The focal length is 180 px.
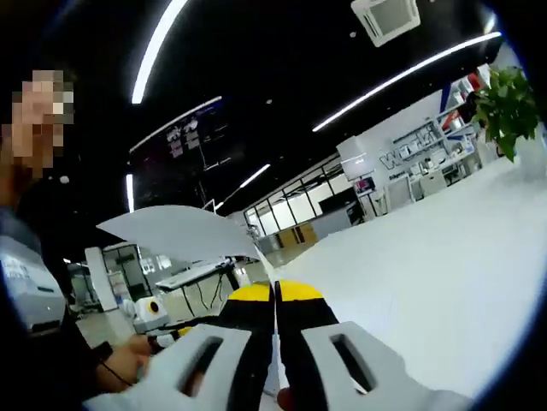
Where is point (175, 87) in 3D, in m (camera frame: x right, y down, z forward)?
(-1.129, -1.316, 1.525)

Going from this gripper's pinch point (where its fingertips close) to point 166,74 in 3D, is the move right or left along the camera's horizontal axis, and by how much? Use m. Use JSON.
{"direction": "left", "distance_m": 1.153}

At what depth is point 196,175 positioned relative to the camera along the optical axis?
0.73 m

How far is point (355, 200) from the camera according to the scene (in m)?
5.10

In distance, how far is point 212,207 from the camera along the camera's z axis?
68.8 centimetres

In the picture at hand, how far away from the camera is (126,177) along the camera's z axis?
2561mm

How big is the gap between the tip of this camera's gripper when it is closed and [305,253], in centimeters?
91.8

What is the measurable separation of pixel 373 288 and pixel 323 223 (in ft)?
15.92

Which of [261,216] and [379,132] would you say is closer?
[379,132]

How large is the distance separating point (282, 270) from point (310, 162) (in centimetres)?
519.9

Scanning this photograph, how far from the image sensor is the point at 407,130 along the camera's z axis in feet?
11.99

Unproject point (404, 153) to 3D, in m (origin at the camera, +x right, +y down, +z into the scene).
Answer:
(3.411, -1.282, 3.688)

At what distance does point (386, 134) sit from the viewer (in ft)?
13.49

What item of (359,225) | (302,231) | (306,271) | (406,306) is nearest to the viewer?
(406,306)

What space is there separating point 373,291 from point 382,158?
520.4cm

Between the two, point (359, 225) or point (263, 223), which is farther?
point (263, 223)

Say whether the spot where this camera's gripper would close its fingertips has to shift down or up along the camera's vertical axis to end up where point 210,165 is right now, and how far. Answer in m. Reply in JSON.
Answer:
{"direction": "up", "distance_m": 0.213}

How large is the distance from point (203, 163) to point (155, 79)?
5.221 feet

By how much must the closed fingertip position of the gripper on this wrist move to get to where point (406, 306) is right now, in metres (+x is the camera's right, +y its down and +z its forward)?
(0.194, 0.105, 0.061)

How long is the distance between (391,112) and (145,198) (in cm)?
576.4

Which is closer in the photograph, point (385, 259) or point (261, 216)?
point (385, 259)

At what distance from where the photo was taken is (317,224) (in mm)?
5131

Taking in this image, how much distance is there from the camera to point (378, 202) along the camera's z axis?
8.267ft

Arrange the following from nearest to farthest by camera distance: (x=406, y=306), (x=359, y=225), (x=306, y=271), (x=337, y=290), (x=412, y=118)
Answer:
(x=406, y=306), (x=337, y=290), (x=306, y=271), (x=359, y=225), (x=412, y=118)

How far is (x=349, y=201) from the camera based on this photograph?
17.144ft

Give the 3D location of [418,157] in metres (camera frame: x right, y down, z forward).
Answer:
(3.870, -1.225, 3.584)

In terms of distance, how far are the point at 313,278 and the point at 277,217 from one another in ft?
18.10
